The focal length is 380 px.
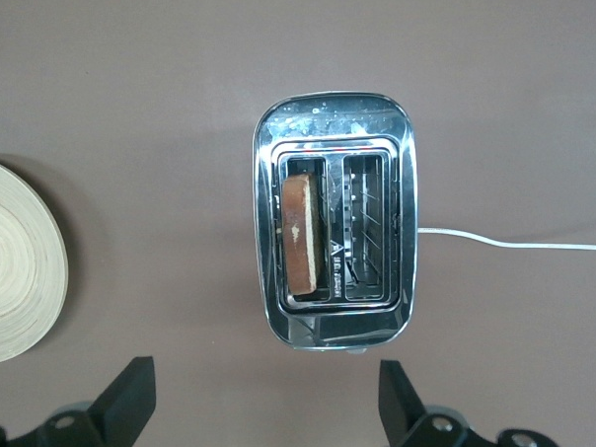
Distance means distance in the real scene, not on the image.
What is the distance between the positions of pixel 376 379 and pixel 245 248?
28.6cm

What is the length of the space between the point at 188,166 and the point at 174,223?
0.279 feet

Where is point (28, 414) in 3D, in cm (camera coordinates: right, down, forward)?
(-42.8, 30.3, 59.3)

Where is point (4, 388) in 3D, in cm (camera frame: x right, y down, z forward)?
(-46.0, 25.8, 58.8)

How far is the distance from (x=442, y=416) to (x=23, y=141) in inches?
24.82

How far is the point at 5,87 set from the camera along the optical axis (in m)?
0.525

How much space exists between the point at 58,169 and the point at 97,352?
11.06 inches

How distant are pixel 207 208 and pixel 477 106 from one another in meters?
0.402

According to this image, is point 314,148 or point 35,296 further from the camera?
point 35,296

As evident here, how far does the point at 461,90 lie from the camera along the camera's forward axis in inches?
20.62

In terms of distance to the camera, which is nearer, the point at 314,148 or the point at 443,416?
the point at 443,416

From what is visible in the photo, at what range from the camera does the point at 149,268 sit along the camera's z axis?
56.0 centimetres

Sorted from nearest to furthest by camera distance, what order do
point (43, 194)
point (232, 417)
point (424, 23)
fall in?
point (424, 23), point (43, 194), point (232, 417)

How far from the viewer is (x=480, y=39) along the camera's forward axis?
51.5 cm

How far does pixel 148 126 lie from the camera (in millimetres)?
531

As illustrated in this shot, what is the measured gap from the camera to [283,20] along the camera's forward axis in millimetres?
512

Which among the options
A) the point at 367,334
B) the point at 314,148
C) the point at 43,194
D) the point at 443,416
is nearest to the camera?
the point at 443,416

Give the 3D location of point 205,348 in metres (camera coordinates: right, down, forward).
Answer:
(-0.140, 0.191, 0.576)

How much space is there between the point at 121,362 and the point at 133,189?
10.53 inches

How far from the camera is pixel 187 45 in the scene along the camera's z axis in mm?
517

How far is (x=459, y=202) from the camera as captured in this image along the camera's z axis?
0.545m

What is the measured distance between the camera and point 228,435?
0.596 metres
